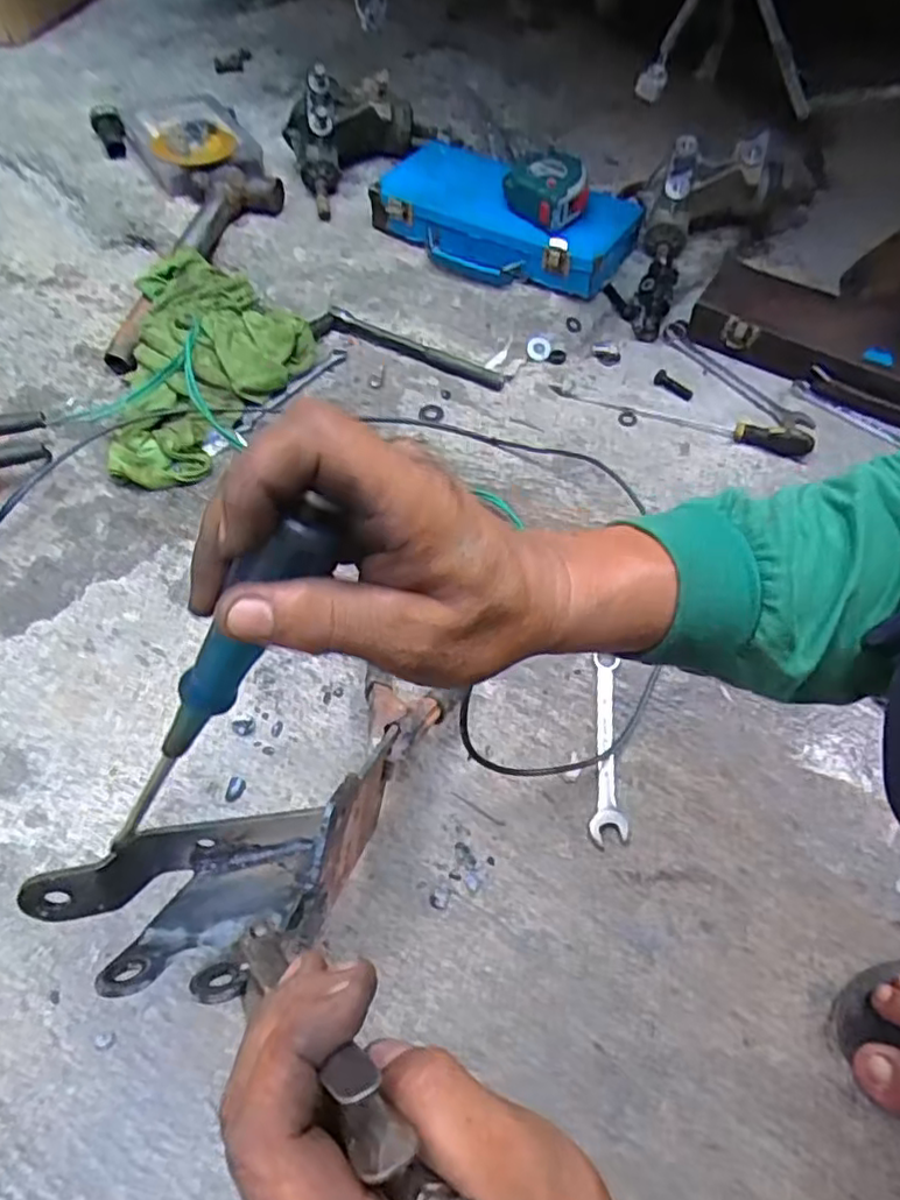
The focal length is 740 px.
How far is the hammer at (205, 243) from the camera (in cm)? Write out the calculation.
Edge pixels: (277, 177), (104, 362)
Real size across the view ≈ 31.0 cm
Size in pixels = √((277 - 104)² + (362 - 177)²) = 253 px
Depth = focal length × real size / size in pixels = 740 × 31.0 / 253 = 90.7 cm
